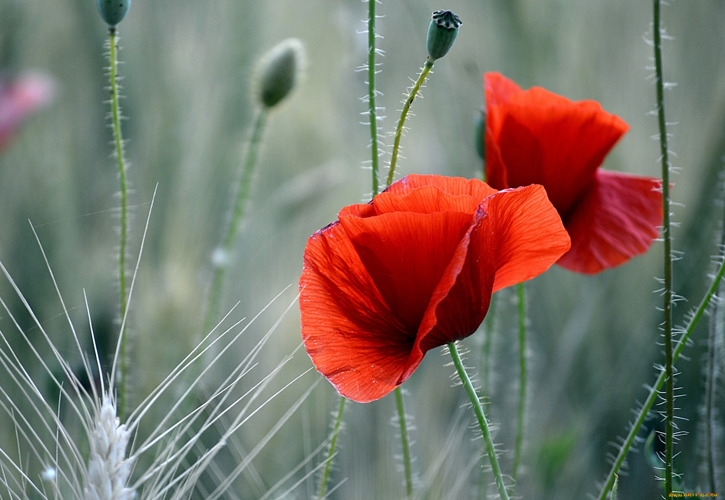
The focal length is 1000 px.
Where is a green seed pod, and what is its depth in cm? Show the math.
Position in the image: (278, 72)
Opposite edges: (260, 104), (297, 39)
Apparent size = sqrt((297 - 260)^2 + (104 - 39)^2) = 75 px
Actual size: about 2.3 cm
Distance from the camera = focal length * actual size / apparent size = 1000 * 2.3 / 75 = 30.7 cm
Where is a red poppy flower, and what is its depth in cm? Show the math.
Position in the image: (417, 275)
Opposite edges: (306, 344), (545, 192)
Apparent size = sqrt((545 - 306)^2 + (344 - 192)^2) = 283 px
Actual size: about 5.7 cm
Distance from the camera = focal length * actual size / apparent size = 1000 * 5.7 / 283 = 20.1 cm
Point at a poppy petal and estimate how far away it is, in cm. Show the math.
Position in the image: (348, 320)
Opposite edges: (317, 232), (377, 397)
Apparent size = sqrt((377 - 317)^2 + (397 - 232)^2) = 176 px
Actual size: about 3.6 cm
Distance from the camera = focal length * actual size / apparent size = 1000 * 3.6 / 176 = 20.5 cm
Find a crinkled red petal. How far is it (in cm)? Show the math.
Position in the image: (491, 262)
Opposite edges: (401, 381), (547, 199)
Apparent size = sqrt((547 - 401)^2 + (381 - 199)^2) = 233 px
Actual size: about 4.7 cm
Distance from the camera = focal length * actual size / apparent size = 1000 * 4.7 / 233 = 20.2 cm
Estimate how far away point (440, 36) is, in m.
0.203
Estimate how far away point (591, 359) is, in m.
0.417
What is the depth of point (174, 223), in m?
0.402
